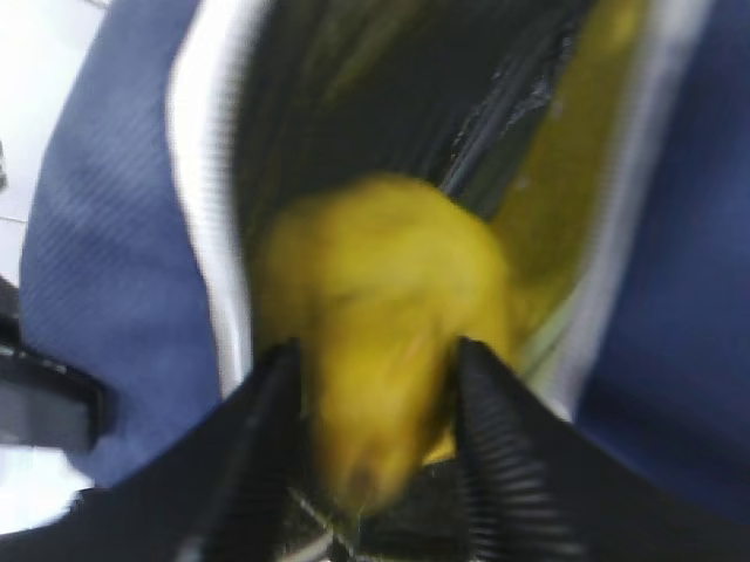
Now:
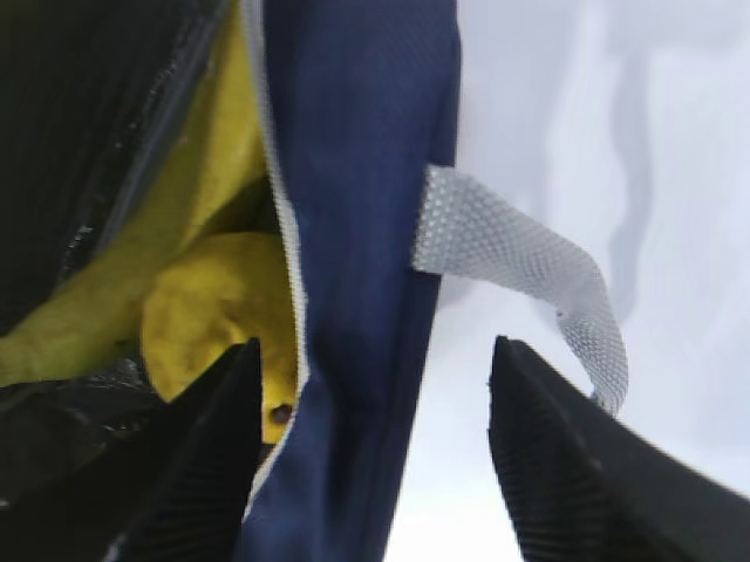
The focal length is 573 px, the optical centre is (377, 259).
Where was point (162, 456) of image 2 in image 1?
on the gripper
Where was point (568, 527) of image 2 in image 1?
on the gripper
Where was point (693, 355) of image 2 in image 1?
out of view
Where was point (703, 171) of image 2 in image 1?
out of view
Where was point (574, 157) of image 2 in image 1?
out of view
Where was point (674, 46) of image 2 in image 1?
out of view
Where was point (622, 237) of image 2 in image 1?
out of view
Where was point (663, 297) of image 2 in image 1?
out of view
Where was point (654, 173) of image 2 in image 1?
out of view
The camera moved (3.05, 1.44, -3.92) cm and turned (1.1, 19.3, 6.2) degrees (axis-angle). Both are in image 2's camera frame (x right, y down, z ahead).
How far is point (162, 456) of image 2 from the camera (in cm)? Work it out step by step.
Match in image 1: it moves with the camera, so can't triangulate
Estimated depth ≈ 7.8 cm
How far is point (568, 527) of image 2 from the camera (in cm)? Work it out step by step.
Match in image 1: it moves with the camera, so can't triangulate
Estimated depth ≈ 7.9 cm
